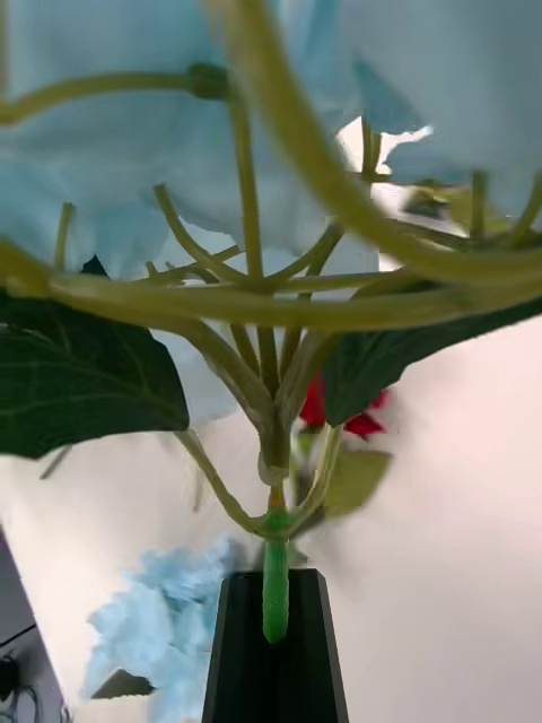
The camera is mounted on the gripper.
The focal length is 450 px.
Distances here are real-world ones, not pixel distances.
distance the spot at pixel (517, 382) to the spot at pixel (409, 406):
7 centimeters
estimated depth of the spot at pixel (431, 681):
28 centimeters
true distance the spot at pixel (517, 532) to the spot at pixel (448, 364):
12 centimeters
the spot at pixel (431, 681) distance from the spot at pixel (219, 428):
25 centimeters
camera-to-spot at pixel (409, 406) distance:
33 centimeters
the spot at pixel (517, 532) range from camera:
27 centimeters
